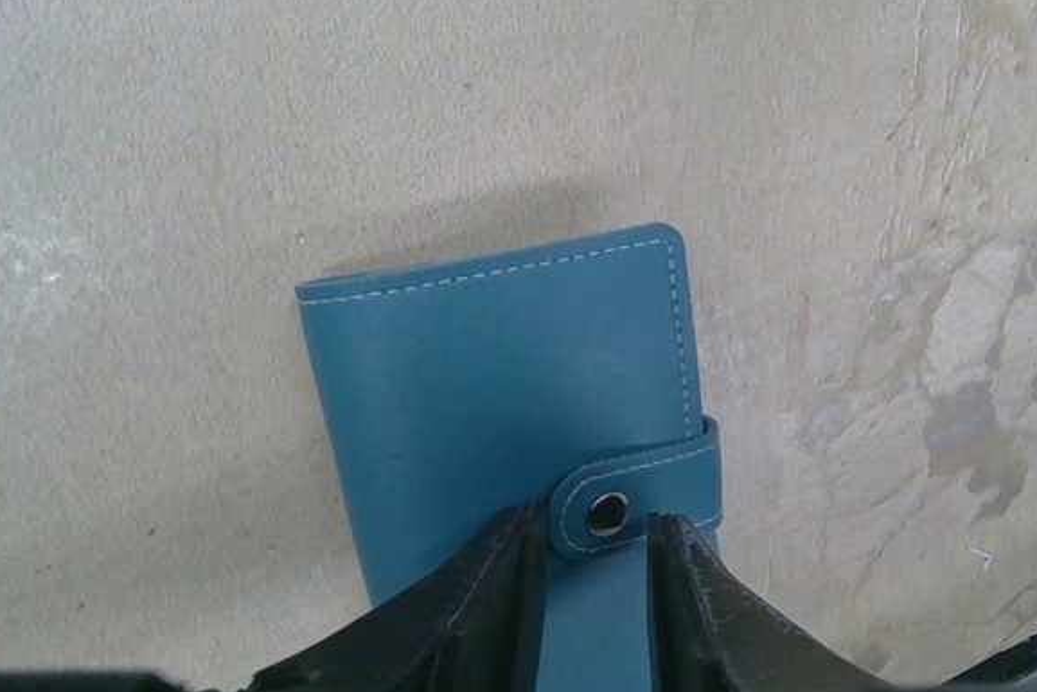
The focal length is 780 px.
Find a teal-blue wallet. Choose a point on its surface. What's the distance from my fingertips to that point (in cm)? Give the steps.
Where the fingertips would meet: at (597, 524), depth ≈ 14.8 cm
Teal-blue wallet: at (505, 372), depth ≈ 14.1 cm
Ahead = object depth − fingertip depth = 14.1 − 14.8 = -0.7 cm
Right of the fingertips ≈ -1.6 cm
Down from the fingertips ≈ -2.9 cm
Total distance = √(ahead² + right² + down²) = √((-0.7)² + (-1.6)² + (-2.9)²) = 3.4 cm
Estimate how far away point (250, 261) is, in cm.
14.7
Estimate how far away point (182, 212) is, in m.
0.141
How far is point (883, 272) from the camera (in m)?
0.196
